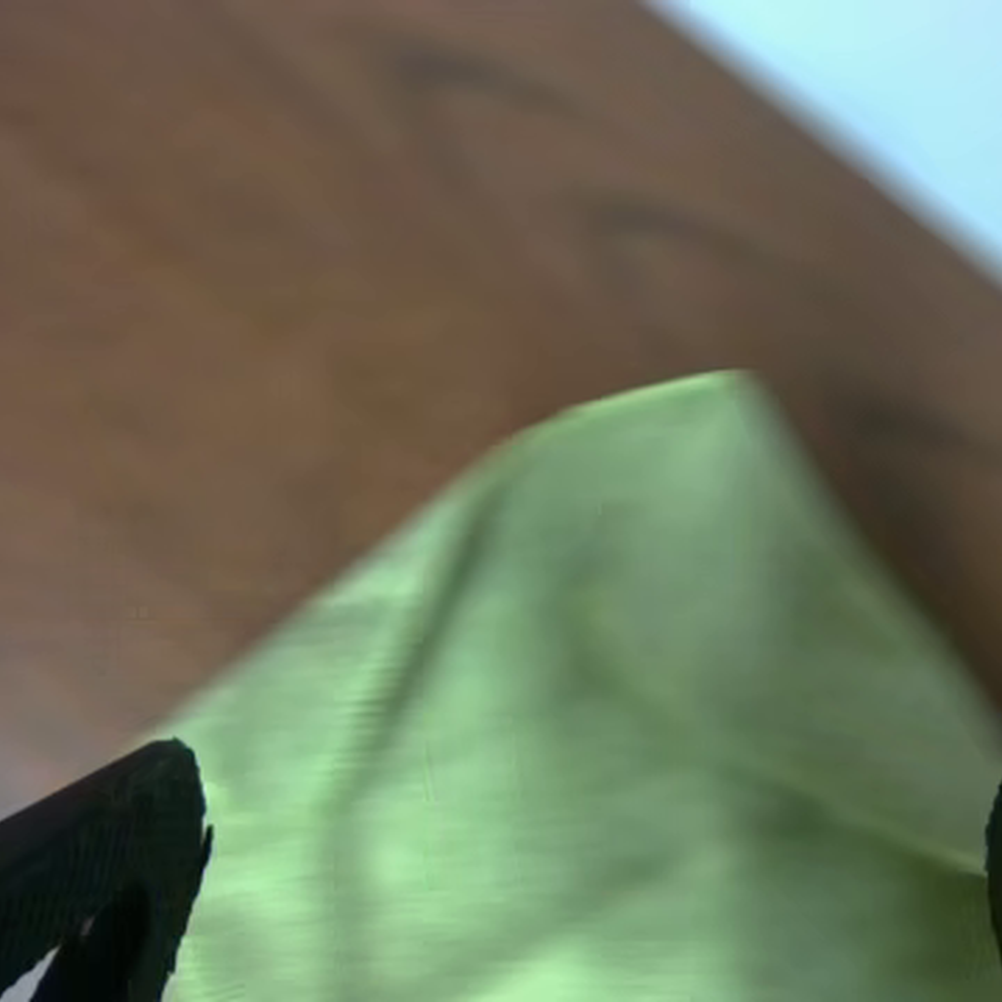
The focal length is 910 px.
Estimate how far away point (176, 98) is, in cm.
28.5
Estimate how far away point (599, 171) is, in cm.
32.1
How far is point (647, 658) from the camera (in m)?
0.269
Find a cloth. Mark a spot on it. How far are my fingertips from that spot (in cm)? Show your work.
Where the fingertips would meet: pixel (591, 829), depth ≈ 9.5 cm
Cloth: pixel (605, 755), depth ≈ 25.7 cm
Ahead = object depth − fingertip depth = 25.7 − 9.5 = 16.2 cm
Right of the fingertips ≈ 0.4 cm
Down from the fingertips ≈ 3.8 cm
Straight-line distance = √(ahead² + right² + down²) = √(16.2² + 0.4² + 3.8²) = 16.6 cm
